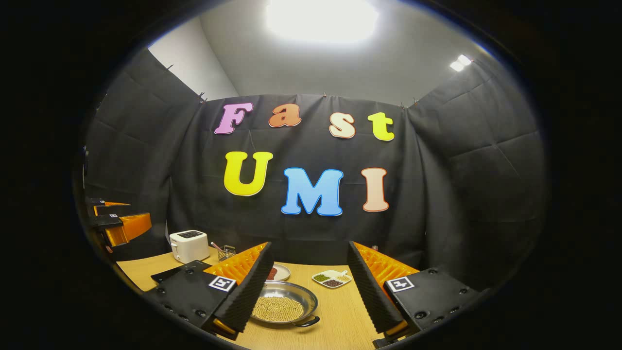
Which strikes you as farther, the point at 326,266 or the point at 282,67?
the point at 282,67

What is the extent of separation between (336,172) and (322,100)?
735mm

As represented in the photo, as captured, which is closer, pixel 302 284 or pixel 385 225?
pixel 302 284

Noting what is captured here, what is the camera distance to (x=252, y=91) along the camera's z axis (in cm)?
232.6

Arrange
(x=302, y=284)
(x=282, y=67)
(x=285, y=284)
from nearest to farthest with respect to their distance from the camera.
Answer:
(x=285, y=284), (x=302, y=284), (x=282, y=67)

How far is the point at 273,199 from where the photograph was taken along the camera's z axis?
91.0cm

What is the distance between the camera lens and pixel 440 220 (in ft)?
1.993

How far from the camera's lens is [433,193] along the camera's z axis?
2.357 ft

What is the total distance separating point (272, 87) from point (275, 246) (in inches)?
108.53

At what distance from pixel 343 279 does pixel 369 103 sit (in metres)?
1.498

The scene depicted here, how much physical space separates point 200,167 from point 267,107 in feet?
2.435

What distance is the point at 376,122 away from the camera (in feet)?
3.646

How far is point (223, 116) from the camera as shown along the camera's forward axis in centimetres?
101.8

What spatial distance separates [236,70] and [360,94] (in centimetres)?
224.0

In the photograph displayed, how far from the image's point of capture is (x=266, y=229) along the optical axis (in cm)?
86.6

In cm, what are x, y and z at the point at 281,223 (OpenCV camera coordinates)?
(-18.0, 30.1, 87.8)

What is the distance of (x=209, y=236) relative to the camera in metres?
0.818

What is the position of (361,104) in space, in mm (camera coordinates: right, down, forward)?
(432, -741, 1174)

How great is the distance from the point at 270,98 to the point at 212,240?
1324mm

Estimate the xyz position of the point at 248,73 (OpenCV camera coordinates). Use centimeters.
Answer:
(-105.2, -198.1, 185.6)

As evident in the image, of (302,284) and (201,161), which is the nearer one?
(302,284)

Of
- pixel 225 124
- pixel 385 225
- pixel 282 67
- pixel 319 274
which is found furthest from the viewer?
pixel 282 67

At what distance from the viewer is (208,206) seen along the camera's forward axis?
2.812 feet
